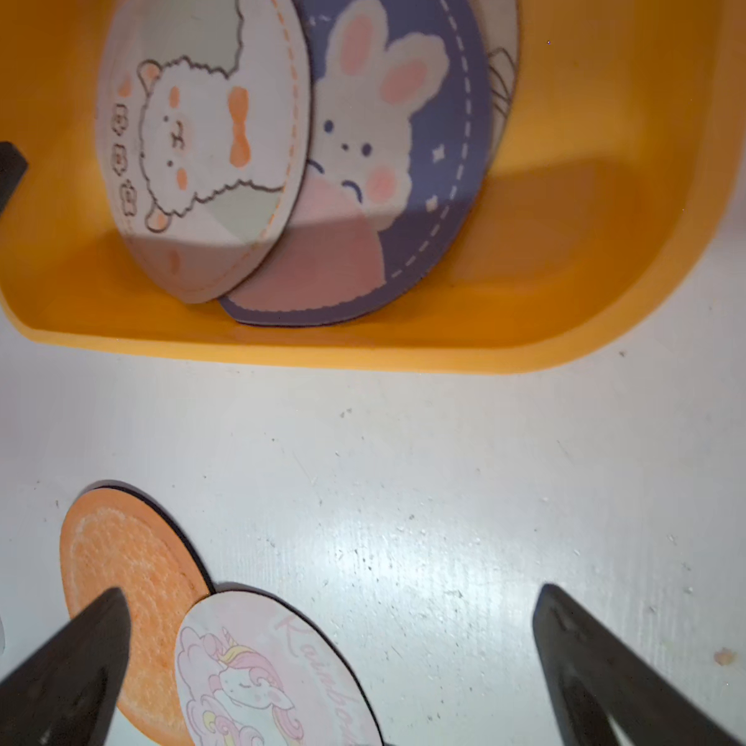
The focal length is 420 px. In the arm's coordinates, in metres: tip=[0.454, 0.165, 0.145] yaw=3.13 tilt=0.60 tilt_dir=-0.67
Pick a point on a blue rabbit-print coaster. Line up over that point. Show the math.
Blue rabbit-print coaster: pixel (390, 149)
Where the gripper would land: (468, 455)
Error right in the picture: about -0.038 m
Error up in the picture: about 0.139 m
Picture right, in the arm's axes = (cos(yaw), sin(yaw)) = (cos(3.13), sin(3.13)) = (-1.000, 0.012)
Picture up, in the arm's axes = (-sin(yaw), cos(yaw)) = (-0.012, -1.000)
Move = error right * picture right + error up * picture up = -0.038 * (-1.000, 0.012) + 0.139 * (-0.012, -1.000) = (0.036, -0.139) m
Target = tip + move = (0.454, 0.165) + (0.036, -0.139) = (0.490, 0.026) m
Distance to move = sqrt(0.036^2 + (-0.139)^2) = 0.144 m
Already lined up (within 0.02 m)? 0.144 >= 0.02, so no
